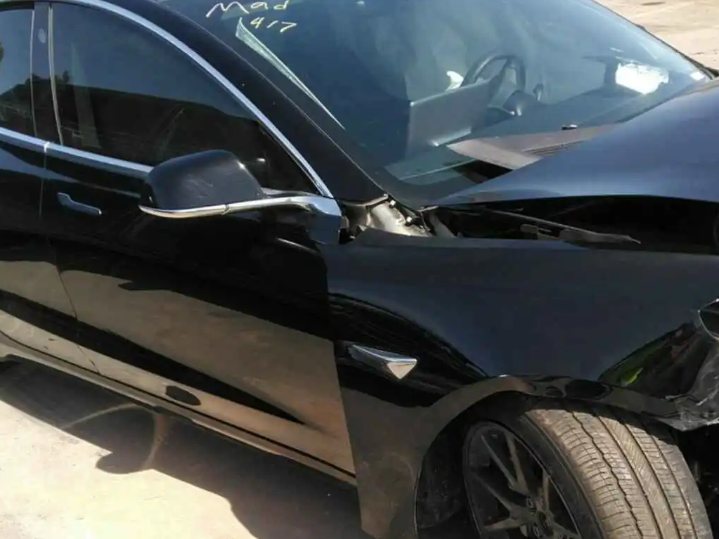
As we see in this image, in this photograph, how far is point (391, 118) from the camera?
3.03 metres

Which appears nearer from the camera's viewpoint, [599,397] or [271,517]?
[599,397]

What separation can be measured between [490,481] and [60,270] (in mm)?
1750

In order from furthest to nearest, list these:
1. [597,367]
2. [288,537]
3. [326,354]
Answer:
[288,537], [326,354], [597,367]

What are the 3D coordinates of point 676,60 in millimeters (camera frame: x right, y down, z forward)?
(1123, -744, 3729)

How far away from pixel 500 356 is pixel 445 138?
872 millimetres

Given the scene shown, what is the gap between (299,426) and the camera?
3.04m

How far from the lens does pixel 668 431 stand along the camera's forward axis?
2.33 m

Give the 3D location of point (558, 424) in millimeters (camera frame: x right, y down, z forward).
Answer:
(444, 346, 2333)

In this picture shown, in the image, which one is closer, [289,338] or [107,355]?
[289,338]

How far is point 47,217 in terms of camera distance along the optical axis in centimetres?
366

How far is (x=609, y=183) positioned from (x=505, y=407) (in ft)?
1.90

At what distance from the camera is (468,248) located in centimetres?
254

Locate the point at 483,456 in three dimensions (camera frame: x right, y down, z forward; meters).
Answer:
(0.31, 0.47, 2.65)

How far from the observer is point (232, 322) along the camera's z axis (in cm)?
309

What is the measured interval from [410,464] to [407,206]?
66 cm

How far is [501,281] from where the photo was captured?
96.4 inches

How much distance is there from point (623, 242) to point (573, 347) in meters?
0.29

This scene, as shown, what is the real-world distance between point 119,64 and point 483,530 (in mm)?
1828

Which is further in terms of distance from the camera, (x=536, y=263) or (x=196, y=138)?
(x=196, y=138)

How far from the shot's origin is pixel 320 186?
2830 mm

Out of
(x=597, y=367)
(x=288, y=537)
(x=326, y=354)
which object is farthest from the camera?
(x=288, y=537)

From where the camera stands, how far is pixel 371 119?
9.85 feet
